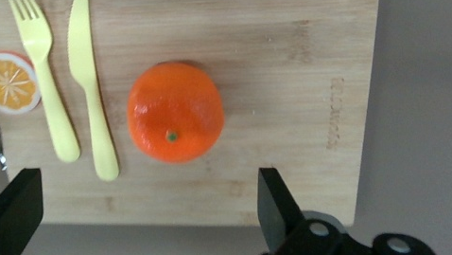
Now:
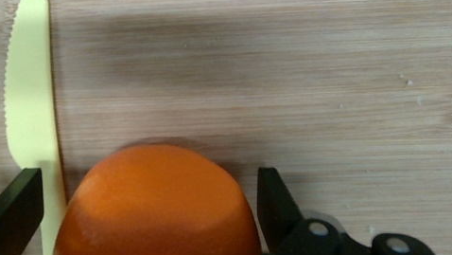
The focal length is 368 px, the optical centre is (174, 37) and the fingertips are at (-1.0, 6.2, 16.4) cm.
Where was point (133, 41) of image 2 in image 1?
[131, 19]
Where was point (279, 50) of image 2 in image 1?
[204, 23]
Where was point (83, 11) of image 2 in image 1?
[106, 4]
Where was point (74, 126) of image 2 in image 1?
[103, 61]
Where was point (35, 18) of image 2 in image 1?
[82, 8]
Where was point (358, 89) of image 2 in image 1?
[245, 43]
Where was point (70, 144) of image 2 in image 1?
[101, 70]
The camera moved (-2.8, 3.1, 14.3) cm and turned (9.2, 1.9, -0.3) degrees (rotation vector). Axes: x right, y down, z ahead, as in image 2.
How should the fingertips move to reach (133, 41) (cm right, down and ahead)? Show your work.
Match in image 1: (131, 19)
Lens distortion: small
Corrected for the turn = (131, 19) rotated by (-9.2, -1.9, 0.3) degrees = (118, 78)
Disparity in y = 78 − 41 = 37 px
Pixels from centre = 78 − 37 = 41 px
Depth = (focal length × move down − pixels from centre × move ahead) / disparity = (368 × 3.1 − 41 × 14.3) / 37 = (1140.8 − 586.3) / 37 = 554.5 / 37 = 15.0 cm
Right of the camera = (x − centre x) × depth / focal length = (133 − 174) × 15.0 / 368 = -1.7 cm
Down from the camera = (y − centre y) × depth / focal length = (41 − 37) × 15.0 / 368 = 0.2 cm
From the fingertips = (right, down, depth) − fingertips = (-1.7, 0.2, 15.0) − (-1.0, 6.2, 16.4) = (-0.7, -6.0, -1.4) cm
Between the fingers? no
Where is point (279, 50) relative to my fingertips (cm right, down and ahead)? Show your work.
Match in image 1: (204, 23)
Lens distortion: small
Corrected for the turn = (204, 23) rotated by (-9.2, -1.9, 0.3) degrees = (192, 82)
Disparity in x = 192 − 279 = -87 px
Pixels from centre = 192 − 174 = 18 px
Depth = (focal length × move right − pixels from centre × move ahead) / disparity = (368 × (-2.8) − 18 × 14.3) / (-87) = (-1030.4 − 257.4) / (-87) = -1287.8 / (-87) = 14.8 cm
Right of the camera = (x − centre x) × depth / focal length = (279 − 174) × 14.8 / 368 = 4.2 cm
Down from the camera = (y − centre y) × depth / focal length = (50 − 37) × 14.8 / 368 = 0.5 cm
From the fingertips = (right, down, depth) − fingertips = (4.2, 0.5, 14.8) − (-1.0, 6.2, 16.4) = (5.2, -5.7, -1.6) cm
Between the fingers? no
